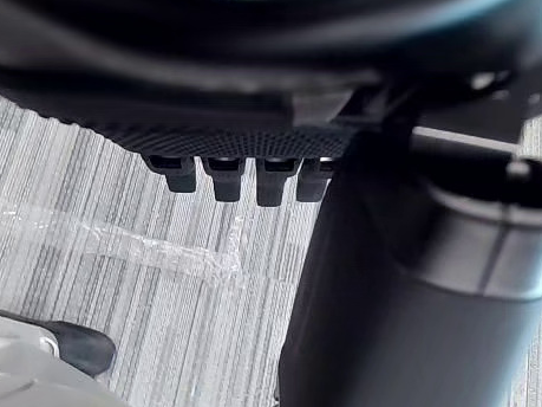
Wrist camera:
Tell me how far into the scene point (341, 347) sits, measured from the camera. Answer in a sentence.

It's about 4.8 centimetres away.

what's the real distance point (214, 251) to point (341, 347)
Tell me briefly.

Just about 59.7 centimetres.

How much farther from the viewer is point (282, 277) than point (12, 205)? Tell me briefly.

Something like 14.9 centimetres.

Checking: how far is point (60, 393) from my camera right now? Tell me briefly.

About 15.1 centimetres.

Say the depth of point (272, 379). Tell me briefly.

Depth: 62.1 centimetres.

